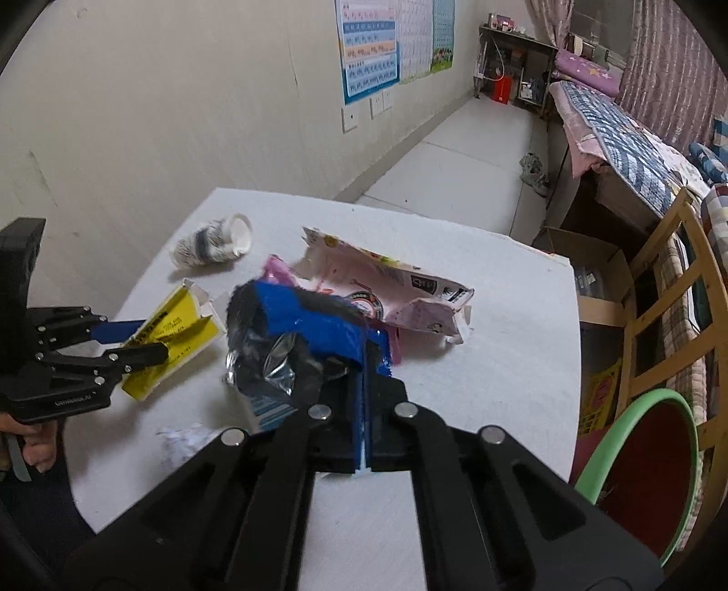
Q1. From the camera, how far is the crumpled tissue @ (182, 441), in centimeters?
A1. 14.7 centimeters

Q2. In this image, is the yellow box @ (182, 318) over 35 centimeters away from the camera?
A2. no

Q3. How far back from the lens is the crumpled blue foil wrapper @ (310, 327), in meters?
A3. 0.102 meters

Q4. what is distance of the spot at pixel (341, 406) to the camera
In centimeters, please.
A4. 8.3 centimeters

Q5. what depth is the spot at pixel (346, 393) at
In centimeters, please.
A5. 8.9 centimeters

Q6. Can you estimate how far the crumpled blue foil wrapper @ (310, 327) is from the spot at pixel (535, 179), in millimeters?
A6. 1358 millimeters

